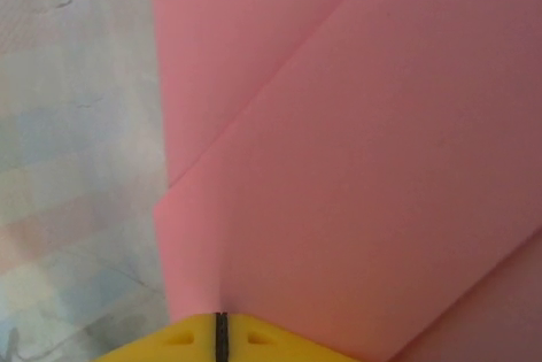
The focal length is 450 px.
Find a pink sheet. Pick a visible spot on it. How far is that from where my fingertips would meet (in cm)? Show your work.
Where the fingertips would meet: pixel (222, 338), depth ~ 9.3 cm
Pink sheet: pixel (412, 144), depth ~ 5.8 cm
Ahead = object depth - fingertip depth = 5.8 - 9.3 = -3.5 cm
Right of the fingertips ~ 2.4 cm
Down from the fingertips ~ -3.8 cm
Total distance = sqrt(ahead**2 + right**2 + down**2) = sqrt((-3.5)**2 + 2.4**2 + (-3.8)**2) = 5.7 cm
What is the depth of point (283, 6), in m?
0.07
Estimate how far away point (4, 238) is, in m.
0.26
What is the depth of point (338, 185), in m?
0.07
